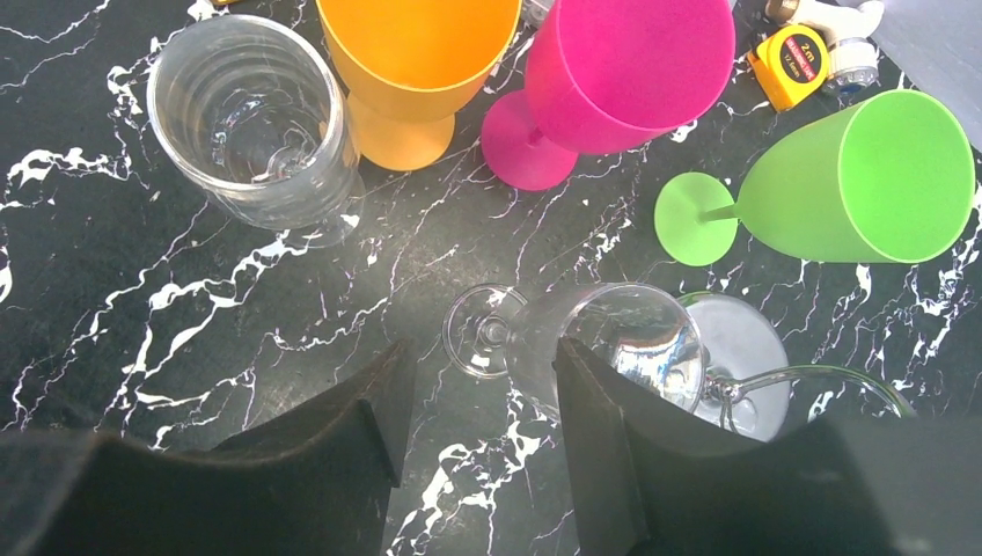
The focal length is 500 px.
To fit around the tape measure located at (789,58), the fingers should spread 2.3 inches.
The range from the camera to the pink goblet located at (629,66) is 10.5 inches.
